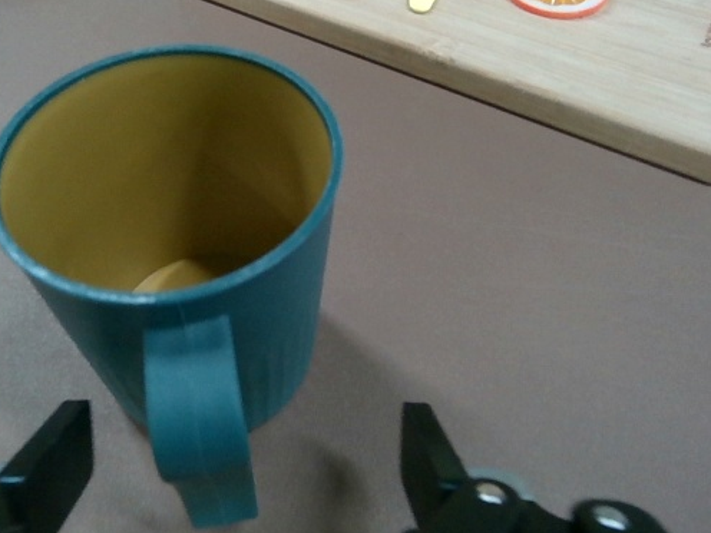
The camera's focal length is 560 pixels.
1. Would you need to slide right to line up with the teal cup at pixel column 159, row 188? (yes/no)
No
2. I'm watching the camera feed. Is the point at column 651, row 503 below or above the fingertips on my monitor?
Below
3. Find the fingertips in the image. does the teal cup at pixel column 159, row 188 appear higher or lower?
Higher
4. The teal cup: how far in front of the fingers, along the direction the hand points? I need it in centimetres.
2.9
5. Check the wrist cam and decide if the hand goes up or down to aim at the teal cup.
up
